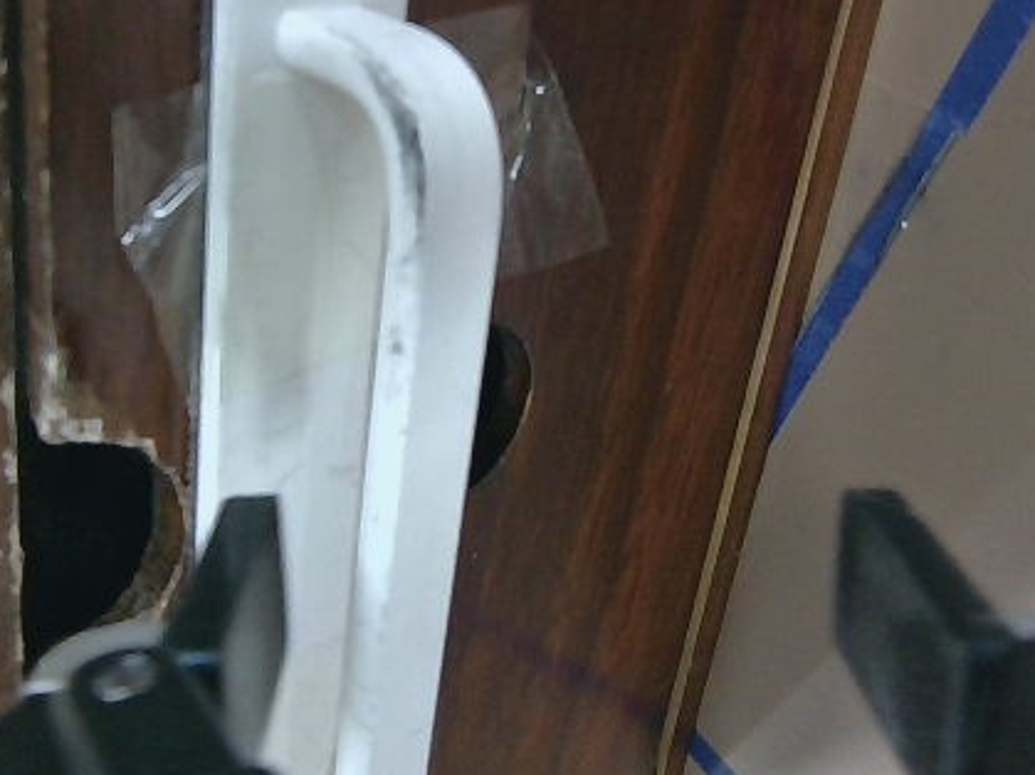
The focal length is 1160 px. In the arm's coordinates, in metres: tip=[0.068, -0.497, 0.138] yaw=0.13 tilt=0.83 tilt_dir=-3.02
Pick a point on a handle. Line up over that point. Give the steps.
Handle: pixel (384, 376)
Spot straight below the gripper: (1012, 336)
Offset right in the picture ≈ -0.005 m
Offset up in the picture ≈ 0.027 m (measured in the arm's xy plane; from this camera angle, the point appears below the landing spot)
Picture right, in the arm's axes = (cos(yaw), sin(yaw)) = (cos(0.13), sin(0.13)) = (0.992, 0.130)
Picture up, in the arm's axes = (-sin(yaw), cos(yaw)) = (-0.130, 0.992)
Move = offset right × picture right + offset up × picture up = -0.005 × (0.992, 0.130) + 0.027 × (-0.130, 0.992) = (-0.008, 0.026) m
New position = tip + move = (0.068, -0.497) + (-0.008, 0.026) = (0.060, -0.471) m
Distance to move = √((-0.008)² + 0.026²) = 0.027 m
Lined up before the move (within 0.02 m)? 0.027 ≥ 0.02, so no
